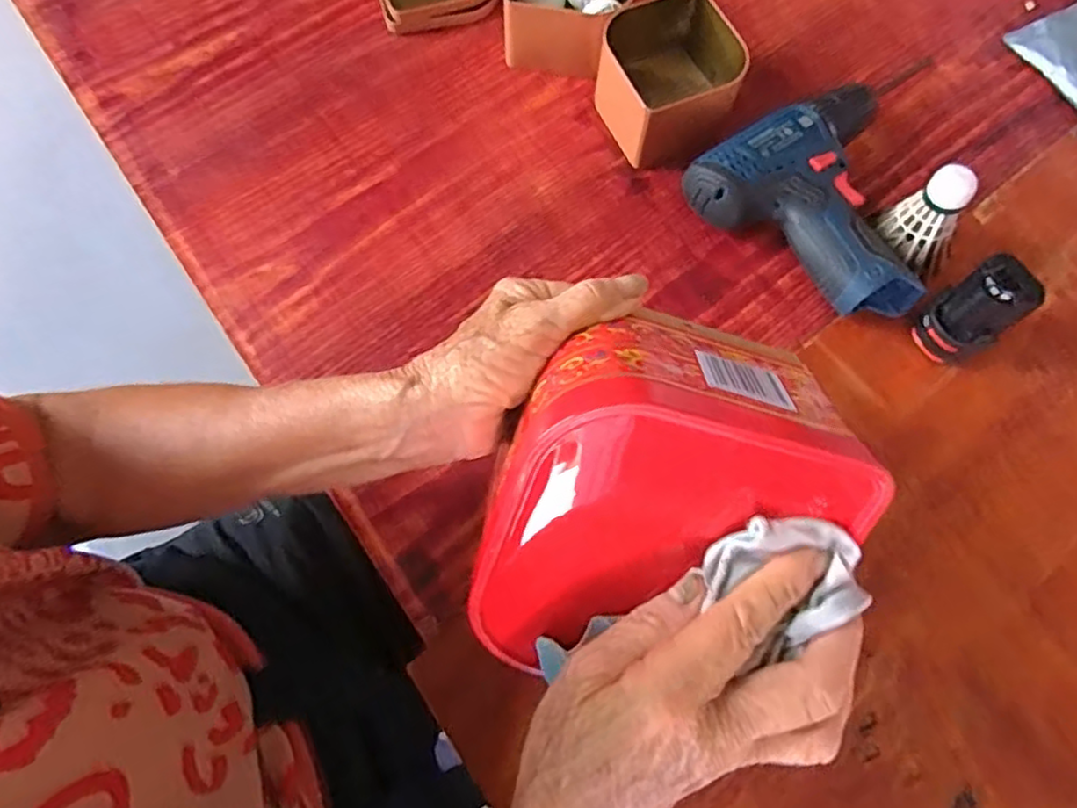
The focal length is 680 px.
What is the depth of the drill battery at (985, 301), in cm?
41.9
